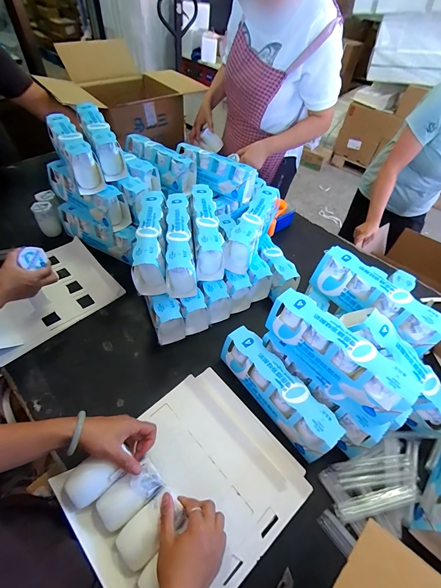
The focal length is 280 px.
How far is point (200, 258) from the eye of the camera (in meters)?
0.66

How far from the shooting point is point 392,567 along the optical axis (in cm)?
32.8

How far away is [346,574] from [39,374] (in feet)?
2.06

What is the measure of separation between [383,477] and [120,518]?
1.497 ft

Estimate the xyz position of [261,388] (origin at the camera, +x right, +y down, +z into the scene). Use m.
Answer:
(0.081, 0.189, 0.563)

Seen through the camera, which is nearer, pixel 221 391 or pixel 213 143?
pixel 221 391

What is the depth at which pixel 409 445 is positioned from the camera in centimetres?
55.8

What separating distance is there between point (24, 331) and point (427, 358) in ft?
3.16

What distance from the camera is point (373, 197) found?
1.10m

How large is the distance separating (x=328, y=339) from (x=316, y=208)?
2.13 metres

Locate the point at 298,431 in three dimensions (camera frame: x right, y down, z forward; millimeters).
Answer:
(143, 253, 518)

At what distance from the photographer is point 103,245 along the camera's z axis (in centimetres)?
80.4

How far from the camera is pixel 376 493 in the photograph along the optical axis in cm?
49.8

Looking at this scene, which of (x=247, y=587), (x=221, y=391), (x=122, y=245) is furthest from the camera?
(x=122, y=245)

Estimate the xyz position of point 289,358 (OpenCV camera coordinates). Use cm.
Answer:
(14.1, 13.2, 57.5)

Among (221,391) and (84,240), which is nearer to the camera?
(221,391)

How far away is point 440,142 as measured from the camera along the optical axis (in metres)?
0.95

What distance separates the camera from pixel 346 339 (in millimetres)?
491

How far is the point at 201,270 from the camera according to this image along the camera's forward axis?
2.233ft

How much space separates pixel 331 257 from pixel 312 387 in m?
0.28

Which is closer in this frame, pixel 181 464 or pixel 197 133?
pixel 181 464

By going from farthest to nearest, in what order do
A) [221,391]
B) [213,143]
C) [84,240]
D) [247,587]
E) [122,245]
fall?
[213,143] > [84,240] > [122,245] > [221,391] > [247,587]

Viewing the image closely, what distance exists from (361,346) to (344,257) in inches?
8.74
